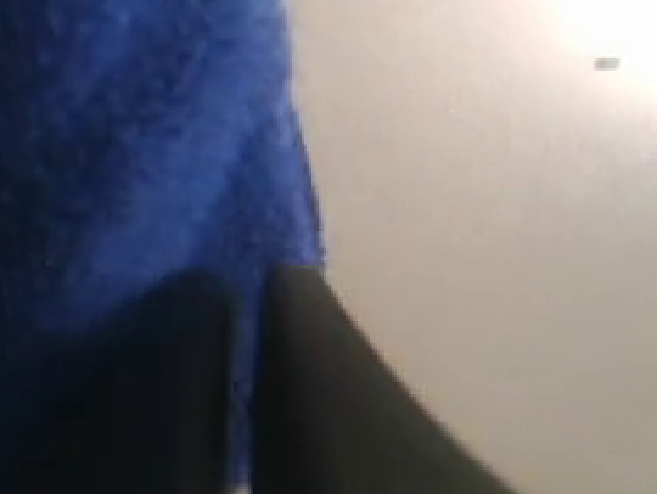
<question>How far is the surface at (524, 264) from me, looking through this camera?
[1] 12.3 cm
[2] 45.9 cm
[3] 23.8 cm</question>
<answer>[3]</answer>
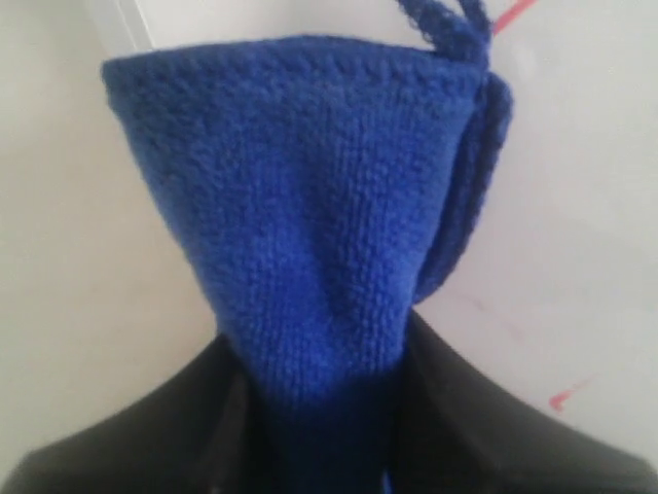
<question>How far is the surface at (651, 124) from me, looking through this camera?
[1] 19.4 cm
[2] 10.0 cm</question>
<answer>[2]</answer>
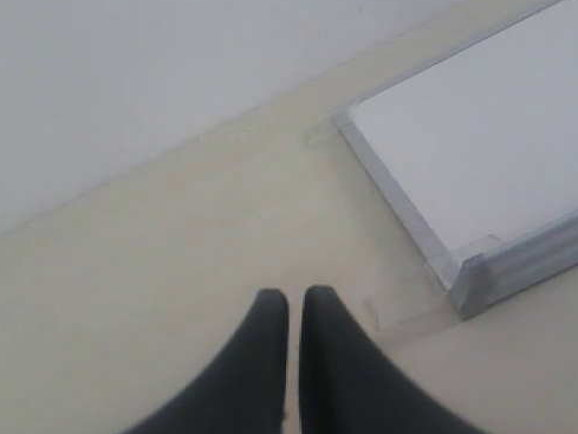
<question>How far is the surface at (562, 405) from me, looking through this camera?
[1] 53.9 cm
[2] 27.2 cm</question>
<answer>[2]</answer>
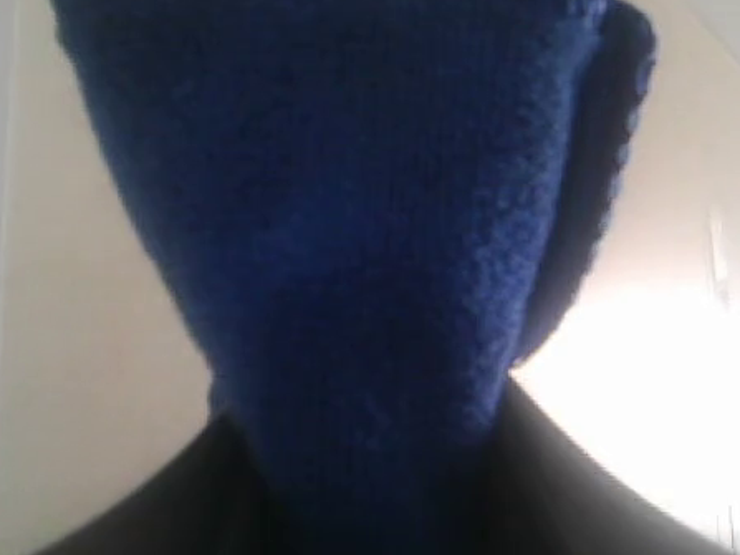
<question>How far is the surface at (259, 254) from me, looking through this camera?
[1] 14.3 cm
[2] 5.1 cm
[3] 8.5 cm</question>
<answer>[3]</answer>
